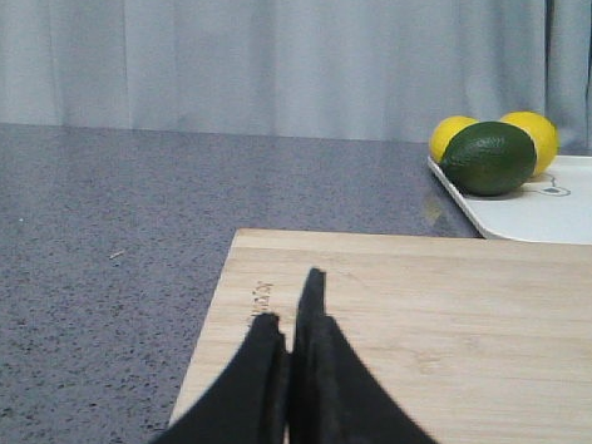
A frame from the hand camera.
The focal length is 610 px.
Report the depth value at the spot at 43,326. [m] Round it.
0.32 meters
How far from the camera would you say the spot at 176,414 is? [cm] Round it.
24 centimeters
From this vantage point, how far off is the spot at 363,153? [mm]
722 millimeters
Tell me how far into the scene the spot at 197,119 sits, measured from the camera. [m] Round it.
0.78 meters
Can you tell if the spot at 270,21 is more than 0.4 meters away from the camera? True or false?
true
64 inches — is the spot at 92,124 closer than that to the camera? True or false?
true
